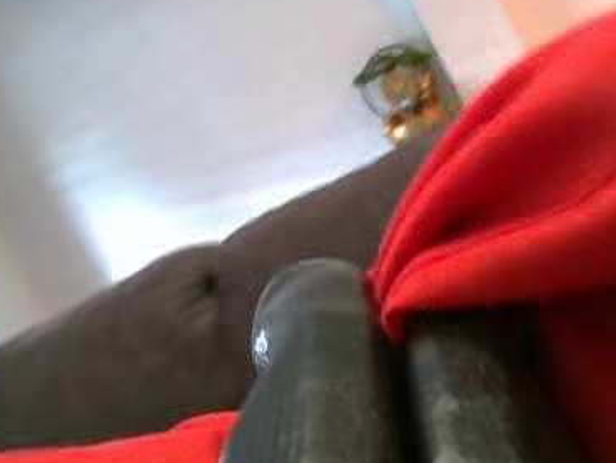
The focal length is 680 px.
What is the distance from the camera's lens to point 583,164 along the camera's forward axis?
0.064 meters

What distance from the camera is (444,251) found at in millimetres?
69

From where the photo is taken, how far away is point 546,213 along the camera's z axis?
65 millimetres

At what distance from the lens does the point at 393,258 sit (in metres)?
0.074

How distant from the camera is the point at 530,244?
0.064 meters

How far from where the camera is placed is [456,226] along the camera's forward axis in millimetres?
71

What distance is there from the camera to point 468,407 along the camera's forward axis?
0.058m

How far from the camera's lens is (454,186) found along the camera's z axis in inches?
2.74

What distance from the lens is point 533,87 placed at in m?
0.068
